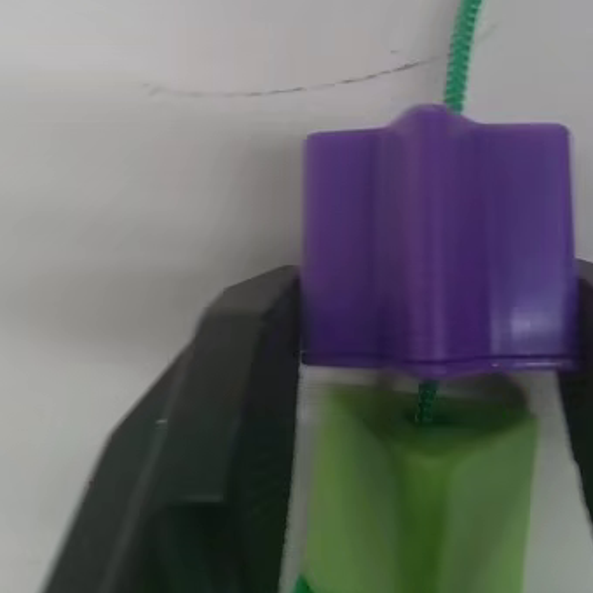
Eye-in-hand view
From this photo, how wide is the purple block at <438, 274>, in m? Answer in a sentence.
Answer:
Measured across, the purple block at <438, 274> comes to 0.033 m.
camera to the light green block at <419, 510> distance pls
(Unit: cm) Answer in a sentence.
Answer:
The distance between the lens and the light green block at <419, 510> is 8.4 cm.
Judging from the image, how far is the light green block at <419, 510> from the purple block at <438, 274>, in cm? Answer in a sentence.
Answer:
The light green block at <419, 510> and the purple block at <438, 274> are 3.0 cm apart.
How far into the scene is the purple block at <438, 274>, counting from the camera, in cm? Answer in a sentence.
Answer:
In camera coordinates, the purple block at <438, 274> has a depth of 7.8 cm.
